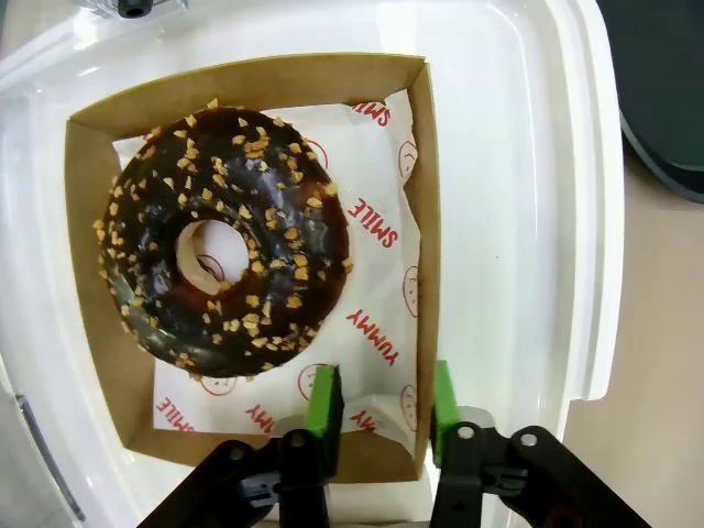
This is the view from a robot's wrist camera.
What's the camera's distance to the brown holder @ (83, 276)? Report lengths in meters.
It's 0.128 metres away.
Compute the depth of the spot at (274, 139) in camera coordinates. Report lengths in meters.
Approximately 0.113 metres.
So how far away from us is the spot at (570, 297) in this picture? Report lengths in meters.
The depth is 0.127 metres.
What's the range from the camera to the spot at (530, 50)? Report lengths in meters.
The camera is 0.119 metres from the spot at (530, 50).
I'd like to know how much farther the spot at (41, 237) is than the spot at (360, 164) from where the camera is. Report lengths in meters.
Depth difference is 0.024 metres.
I'm wondering how far the brown holder @ (83, 276) is from the spot at (530, 50). Report lengths in meters.
Roughly 0.186 metres.
